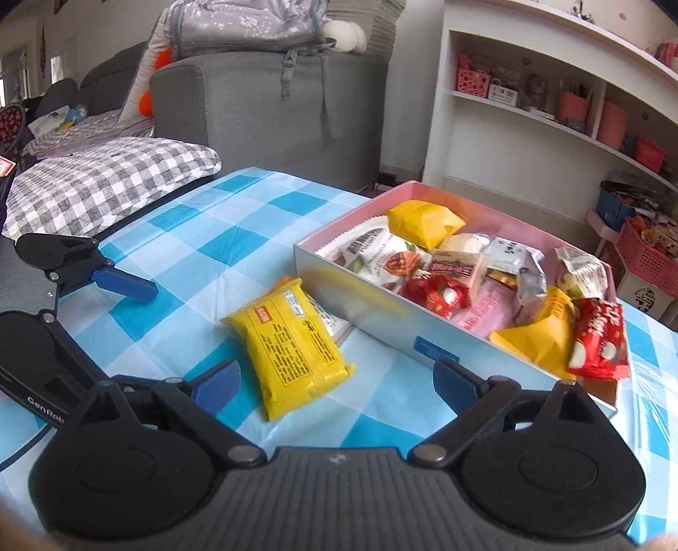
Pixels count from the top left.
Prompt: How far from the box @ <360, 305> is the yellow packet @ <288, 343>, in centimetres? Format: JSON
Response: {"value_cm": 5.7}

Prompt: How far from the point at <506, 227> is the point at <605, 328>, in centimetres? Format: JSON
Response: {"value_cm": 18.0}

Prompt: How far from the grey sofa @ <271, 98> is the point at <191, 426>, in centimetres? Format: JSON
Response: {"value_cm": 61.0}

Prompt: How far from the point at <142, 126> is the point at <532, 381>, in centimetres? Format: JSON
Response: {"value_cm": 74.4}

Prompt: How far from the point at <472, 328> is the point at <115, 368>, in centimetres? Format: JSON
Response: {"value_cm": 25.2}

